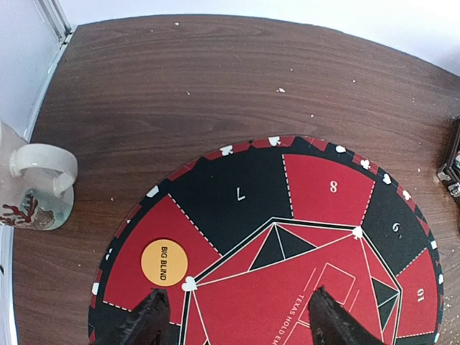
The sideways and vertical offset from the gripper's axis to the mug is 143 millimetres to the left and 41 millimetres up.
Relative to the gripper, the black case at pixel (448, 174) is on the right.
The gap between the jaw tips and the yellow disc is about 160 millimetres.
